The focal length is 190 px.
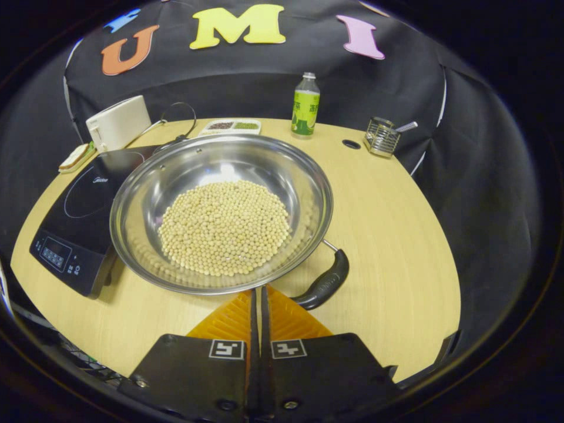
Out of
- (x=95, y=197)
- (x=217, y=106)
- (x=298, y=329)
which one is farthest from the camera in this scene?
(x=217, y=106)

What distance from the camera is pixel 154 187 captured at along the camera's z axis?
22.5cm

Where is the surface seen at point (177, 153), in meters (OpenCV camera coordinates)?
(-0.156, -0.103, 0.242)

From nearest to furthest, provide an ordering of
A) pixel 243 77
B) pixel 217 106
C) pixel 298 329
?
pixel 298 329, pixel 243 77, pixel 217 106

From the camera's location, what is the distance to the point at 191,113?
2.028ft

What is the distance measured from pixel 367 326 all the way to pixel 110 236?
0.34 m

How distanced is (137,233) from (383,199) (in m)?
0.41

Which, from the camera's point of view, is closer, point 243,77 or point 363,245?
point 363,245

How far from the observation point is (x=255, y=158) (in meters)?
0.28

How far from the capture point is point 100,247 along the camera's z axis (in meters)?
0.14

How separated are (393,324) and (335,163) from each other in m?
0.37

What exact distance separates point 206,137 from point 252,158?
84 millimetres

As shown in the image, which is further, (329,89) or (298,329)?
(329,89)

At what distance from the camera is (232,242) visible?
217mm

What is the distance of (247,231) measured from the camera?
0.753ft

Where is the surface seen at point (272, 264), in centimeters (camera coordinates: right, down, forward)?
(-1.0, 6.6, 19.9)

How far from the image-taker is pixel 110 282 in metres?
0.16

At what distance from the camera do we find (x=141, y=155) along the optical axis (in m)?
0.29

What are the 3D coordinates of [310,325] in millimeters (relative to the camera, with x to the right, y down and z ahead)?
(19, 75, 90)

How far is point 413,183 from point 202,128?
2.086 ft

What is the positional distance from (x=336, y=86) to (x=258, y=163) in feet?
1.99

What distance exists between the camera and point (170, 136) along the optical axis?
0.46 metres

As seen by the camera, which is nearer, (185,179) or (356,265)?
(356,265)
